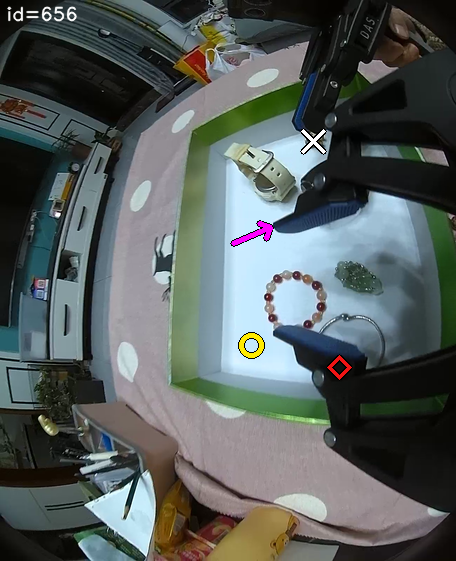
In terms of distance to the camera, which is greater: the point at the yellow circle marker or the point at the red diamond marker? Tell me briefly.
The point at the yellow circle marker lies farther out.
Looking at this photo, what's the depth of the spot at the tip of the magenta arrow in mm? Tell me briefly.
Its depth is about 212 millimeters.
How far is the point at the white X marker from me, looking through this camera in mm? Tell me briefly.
Roughly 182 millimeters from the viewpoint.
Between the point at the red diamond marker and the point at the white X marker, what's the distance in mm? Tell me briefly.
approx 223 millimeters
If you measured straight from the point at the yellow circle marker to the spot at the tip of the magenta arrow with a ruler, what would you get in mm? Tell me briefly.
Looks like 119 millimeters.
